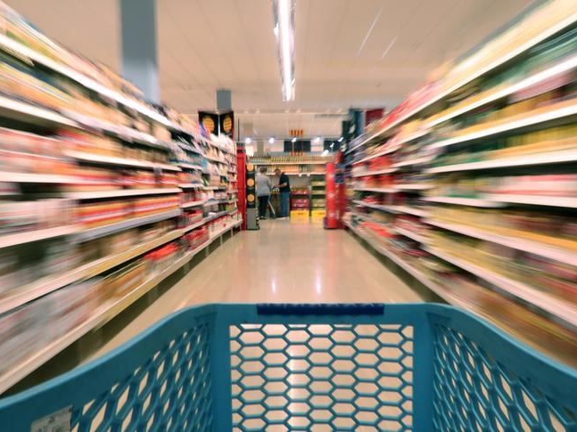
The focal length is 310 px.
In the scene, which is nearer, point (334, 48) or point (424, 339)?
point (424, 339)

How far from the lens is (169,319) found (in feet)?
2.35

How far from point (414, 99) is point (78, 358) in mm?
3926

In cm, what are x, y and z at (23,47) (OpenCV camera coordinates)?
(-138, -88, 165)

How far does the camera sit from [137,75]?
13.9 ft

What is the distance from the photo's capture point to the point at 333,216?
8.46 meters

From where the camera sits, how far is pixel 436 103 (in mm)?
3052

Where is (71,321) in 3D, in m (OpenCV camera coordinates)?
(-1.31, 0.64, 1.91)

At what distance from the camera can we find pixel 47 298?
1738mm

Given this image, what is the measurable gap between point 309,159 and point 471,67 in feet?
33.7

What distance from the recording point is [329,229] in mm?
8400

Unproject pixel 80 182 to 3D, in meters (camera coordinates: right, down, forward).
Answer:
(-1.38, -0.22, 2.10)

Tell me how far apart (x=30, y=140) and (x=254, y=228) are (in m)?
6.76

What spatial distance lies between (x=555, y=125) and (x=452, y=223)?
103 cm

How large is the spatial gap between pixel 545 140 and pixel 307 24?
4.72 m

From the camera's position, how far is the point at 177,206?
389 cm

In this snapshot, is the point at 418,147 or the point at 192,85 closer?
the point at 418,147

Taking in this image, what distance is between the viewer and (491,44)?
6.98ft

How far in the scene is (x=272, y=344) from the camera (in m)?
2.42

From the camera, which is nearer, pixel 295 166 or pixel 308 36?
pixel 308 36

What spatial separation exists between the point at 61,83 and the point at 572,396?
8.96 ft

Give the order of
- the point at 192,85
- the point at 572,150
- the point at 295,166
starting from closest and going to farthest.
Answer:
1. the point at 572,150
2. the point at 192,85
3. the point at 295,166

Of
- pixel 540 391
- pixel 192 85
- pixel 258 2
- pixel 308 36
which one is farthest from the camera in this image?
pixel 192 85
